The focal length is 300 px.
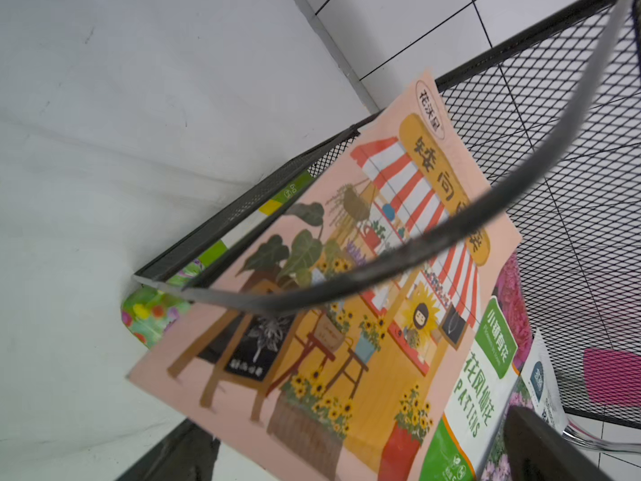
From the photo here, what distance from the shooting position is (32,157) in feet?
0.632

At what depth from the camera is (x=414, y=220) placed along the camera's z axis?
13.9 centimetres

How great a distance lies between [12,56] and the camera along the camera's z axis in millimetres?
190

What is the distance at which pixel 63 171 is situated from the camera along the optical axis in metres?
0.200

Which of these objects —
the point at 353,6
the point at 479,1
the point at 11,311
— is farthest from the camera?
the point at 353,6

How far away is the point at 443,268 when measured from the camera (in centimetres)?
14.8

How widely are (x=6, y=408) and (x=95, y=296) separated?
68 mm

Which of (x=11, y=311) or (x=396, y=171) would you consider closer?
(x=396, y=171)

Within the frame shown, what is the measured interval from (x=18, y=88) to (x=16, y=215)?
0.227 feet

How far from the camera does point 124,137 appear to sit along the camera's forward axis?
21.9cm

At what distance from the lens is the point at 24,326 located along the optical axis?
18.7 centimetres

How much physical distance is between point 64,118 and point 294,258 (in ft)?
0.645

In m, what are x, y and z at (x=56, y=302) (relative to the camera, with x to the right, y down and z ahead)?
(-0.159, 0.035, 0.195)

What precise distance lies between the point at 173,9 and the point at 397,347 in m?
0.278

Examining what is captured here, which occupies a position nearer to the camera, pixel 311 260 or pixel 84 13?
pixel 311 260

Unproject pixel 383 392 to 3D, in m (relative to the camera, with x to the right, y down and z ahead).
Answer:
(0.026, 0.058, 0.120)

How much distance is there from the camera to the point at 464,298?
0.519ft

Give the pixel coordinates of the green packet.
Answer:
(469, 426)
